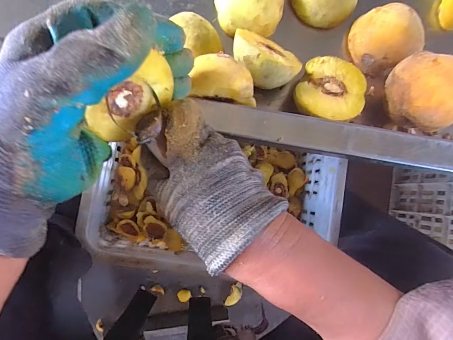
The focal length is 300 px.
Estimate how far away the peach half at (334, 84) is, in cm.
27.7
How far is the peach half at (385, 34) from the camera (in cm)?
28.6
